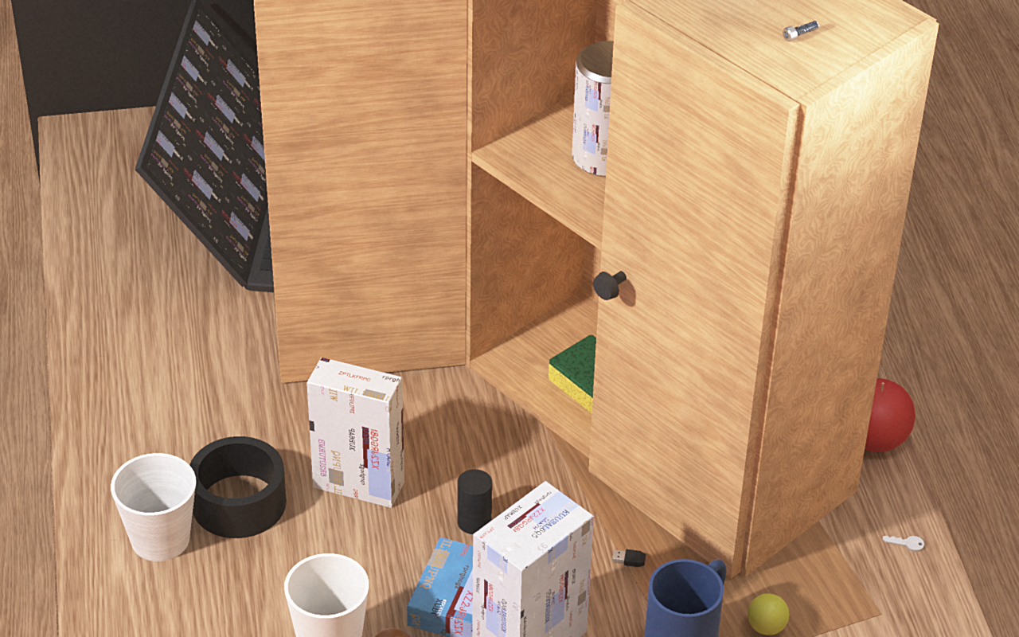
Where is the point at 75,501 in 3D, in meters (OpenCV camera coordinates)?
(-0.441, 0.186, 2.365)

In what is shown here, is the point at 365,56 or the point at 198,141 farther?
the point at 198,141

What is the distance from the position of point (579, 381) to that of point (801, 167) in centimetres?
55.7

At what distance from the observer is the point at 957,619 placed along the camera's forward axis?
227.1 cm

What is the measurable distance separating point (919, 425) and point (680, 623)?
170.0 centimetres

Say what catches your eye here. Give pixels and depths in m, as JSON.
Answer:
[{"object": "cylinder", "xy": [474, 500], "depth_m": 2.306}]

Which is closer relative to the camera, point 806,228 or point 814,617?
point 806,228

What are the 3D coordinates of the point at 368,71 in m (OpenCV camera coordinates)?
(-0.135, -0.236, 2.226)

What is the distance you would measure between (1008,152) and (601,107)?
2232 millimetres

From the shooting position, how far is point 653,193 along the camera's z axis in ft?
6.859

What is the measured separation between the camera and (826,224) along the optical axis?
2.037 metres

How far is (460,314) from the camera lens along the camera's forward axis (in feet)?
8.080

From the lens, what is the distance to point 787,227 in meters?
1.996

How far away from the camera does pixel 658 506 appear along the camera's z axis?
233.4 cm

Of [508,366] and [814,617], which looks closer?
[814,617]

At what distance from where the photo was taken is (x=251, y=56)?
281.5 cm

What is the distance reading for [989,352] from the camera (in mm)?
3901

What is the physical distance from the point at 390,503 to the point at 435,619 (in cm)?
17.1
